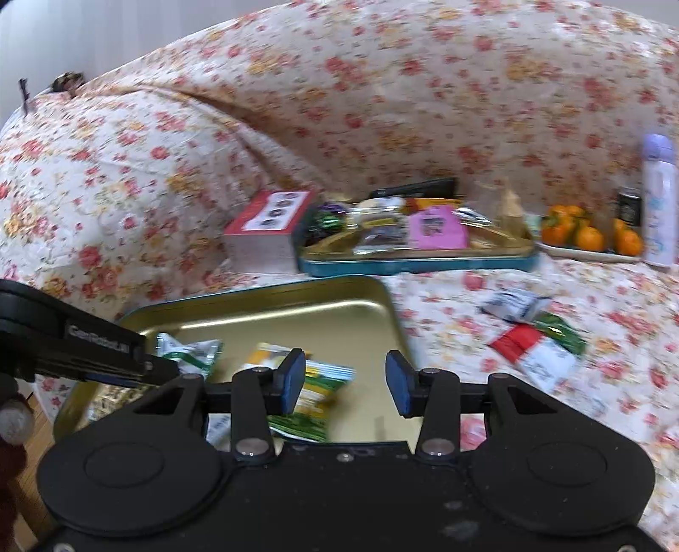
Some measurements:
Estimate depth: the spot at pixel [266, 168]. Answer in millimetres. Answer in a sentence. That's 498 millimetres.
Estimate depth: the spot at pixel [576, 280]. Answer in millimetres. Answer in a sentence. That's 310 millimetres.
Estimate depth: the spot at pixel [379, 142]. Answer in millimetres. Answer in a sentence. That's 459 millimetres.
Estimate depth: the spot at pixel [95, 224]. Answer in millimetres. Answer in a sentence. That's 261 millimetres.
